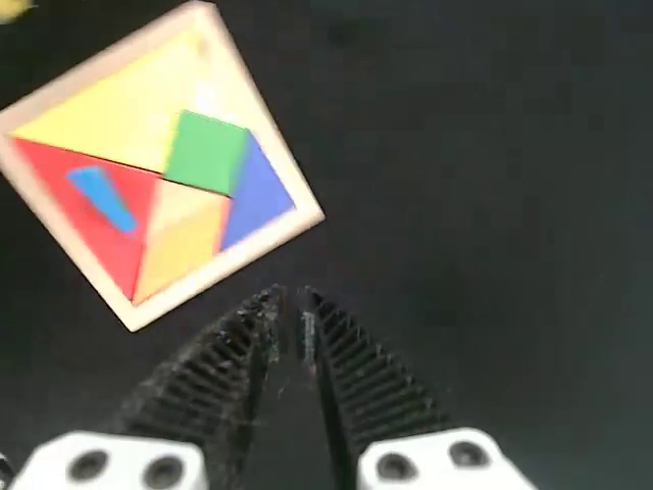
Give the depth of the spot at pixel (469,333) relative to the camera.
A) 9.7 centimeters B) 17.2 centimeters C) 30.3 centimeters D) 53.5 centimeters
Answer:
C) 30.3 centimeters
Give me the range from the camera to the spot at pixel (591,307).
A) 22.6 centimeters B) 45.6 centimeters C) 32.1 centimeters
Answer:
C) 32.1 centimeters
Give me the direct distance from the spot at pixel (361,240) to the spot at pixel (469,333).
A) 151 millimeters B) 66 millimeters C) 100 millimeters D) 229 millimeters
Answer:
C) 100 millimeters
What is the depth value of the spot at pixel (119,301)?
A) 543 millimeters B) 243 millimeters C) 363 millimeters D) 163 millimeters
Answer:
B) 243 millimeters
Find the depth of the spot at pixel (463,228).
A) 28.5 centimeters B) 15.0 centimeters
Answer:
A) 28.5 centimeters
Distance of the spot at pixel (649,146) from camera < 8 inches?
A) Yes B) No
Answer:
B) No
